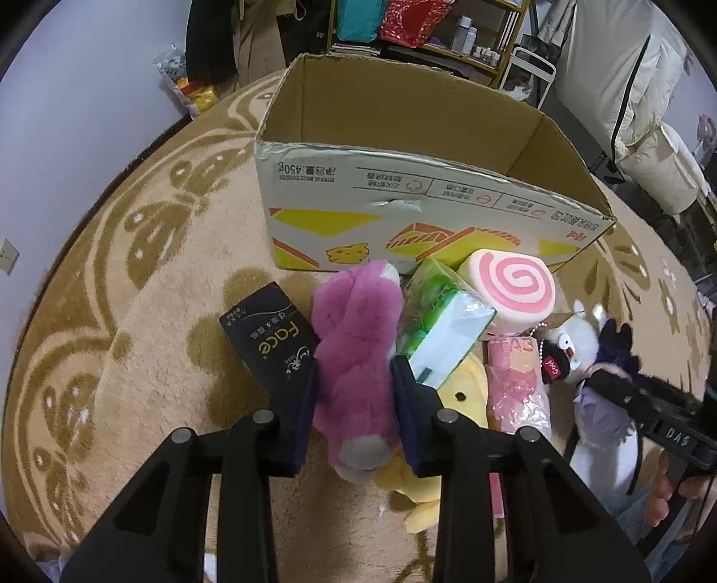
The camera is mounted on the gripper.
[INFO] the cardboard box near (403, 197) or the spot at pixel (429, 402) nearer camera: The spot at pixel (429, 402).
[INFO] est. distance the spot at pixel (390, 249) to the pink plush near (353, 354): 86 millimetres.
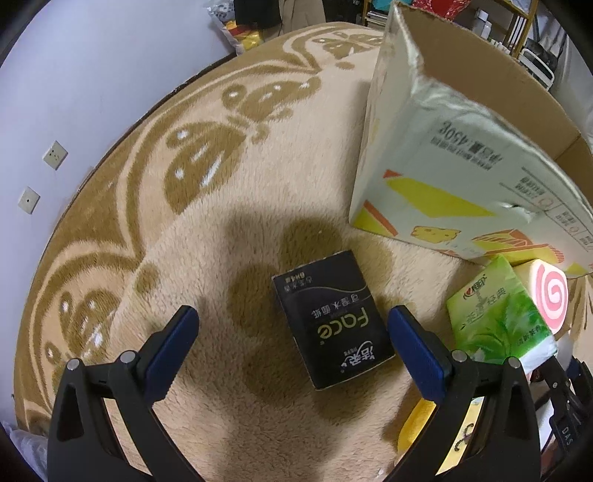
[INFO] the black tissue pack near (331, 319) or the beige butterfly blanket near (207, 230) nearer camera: The black tissue pack.
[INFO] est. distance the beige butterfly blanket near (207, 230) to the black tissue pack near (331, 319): 98 millimetres.
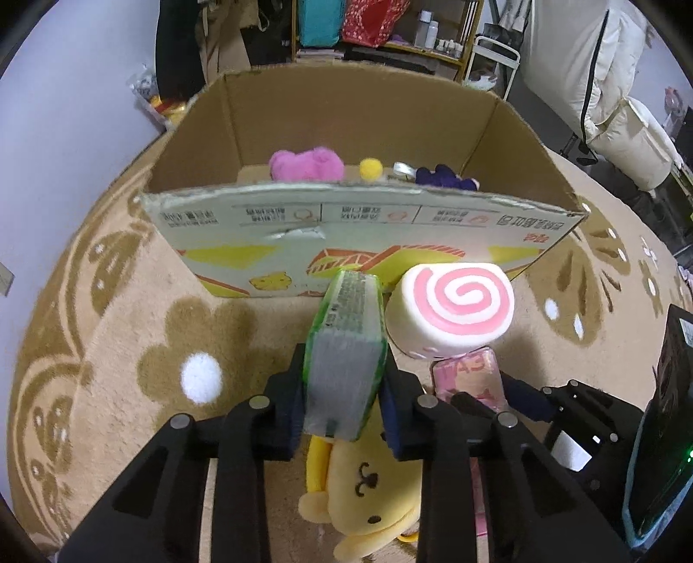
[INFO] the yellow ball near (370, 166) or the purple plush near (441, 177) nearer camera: The yellow ball.
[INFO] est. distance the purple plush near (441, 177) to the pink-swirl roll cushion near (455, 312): 136 millimetres.
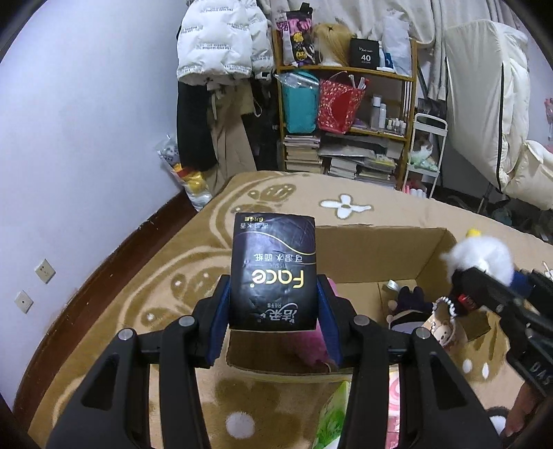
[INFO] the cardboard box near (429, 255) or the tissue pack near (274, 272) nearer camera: The tissue pack.
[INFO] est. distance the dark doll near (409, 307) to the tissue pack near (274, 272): 205 millimetres.
